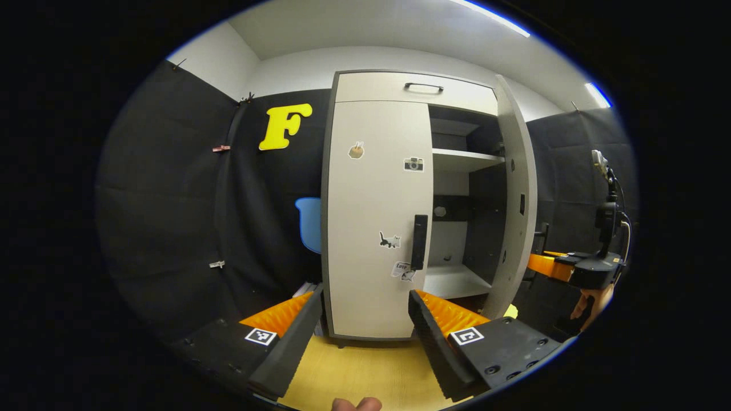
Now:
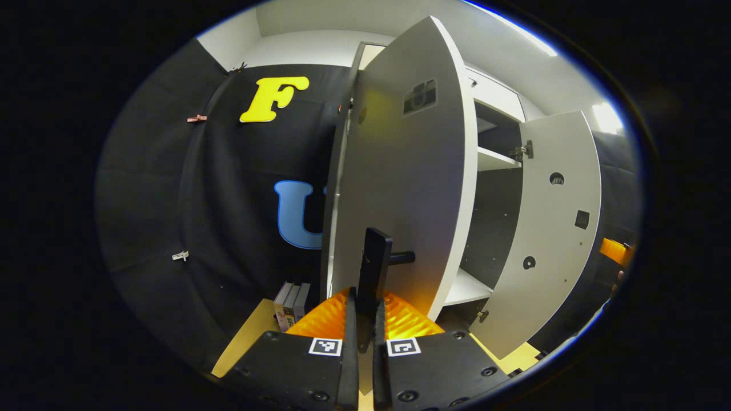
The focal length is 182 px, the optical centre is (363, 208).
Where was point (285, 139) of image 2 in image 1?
[300, 162]
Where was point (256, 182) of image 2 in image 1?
[280, 200]
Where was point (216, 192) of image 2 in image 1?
[246, 210]
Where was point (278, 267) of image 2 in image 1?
[302, 270]
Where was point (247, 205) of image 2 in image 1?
[274, 219]
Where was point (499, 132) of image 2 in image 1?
[485, 130]
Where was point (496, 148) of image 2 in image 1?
[482, 147]
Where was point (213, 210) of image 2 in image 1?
[245, 224]
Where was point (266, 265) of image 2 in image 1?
[292, 269]
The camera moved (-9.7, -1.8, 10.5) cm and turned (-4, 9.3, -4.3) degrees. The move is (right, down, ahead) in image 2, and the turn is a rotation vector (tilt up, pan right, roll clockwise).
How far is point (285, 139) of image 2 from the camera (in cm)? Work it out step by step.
In image 1: (300, 162)
Lens distortion: too large to triangulate
Estimated depth ≈ 62.1 cm
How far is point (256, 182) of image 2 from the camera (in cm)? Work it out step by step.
In image 1: (280, 200)
Lens distortion: too large to triangulate
Estimated depth ≈ 62.1 cm
